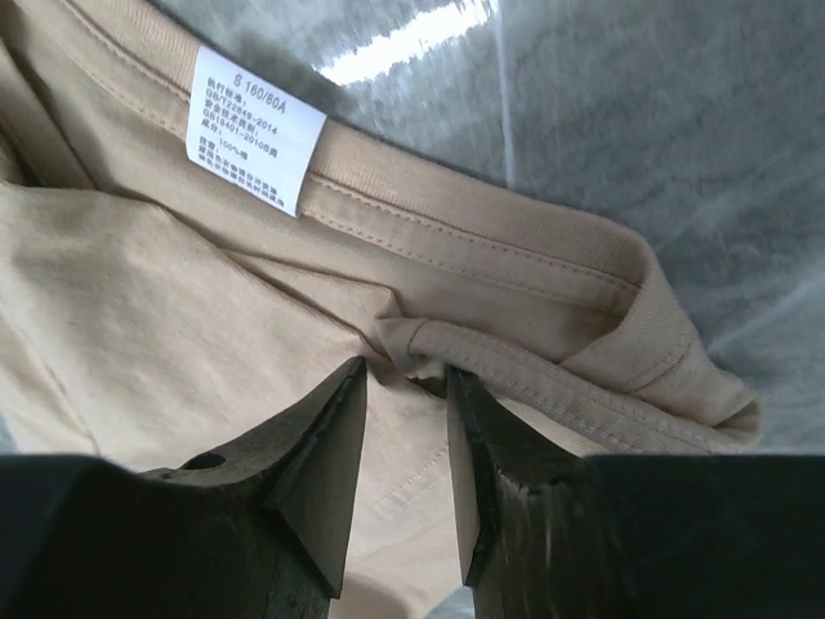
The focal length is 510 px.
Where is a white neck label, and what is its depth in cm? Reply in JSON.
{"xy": [253, 134], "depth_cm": 11.9}
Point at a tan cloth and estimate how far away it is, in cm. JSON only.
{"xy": [175, 310], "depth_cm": 16.3}
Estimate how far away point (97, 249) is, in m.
0.155
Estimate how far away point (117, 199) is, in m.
0.145
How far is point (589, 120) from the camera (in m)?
0.102
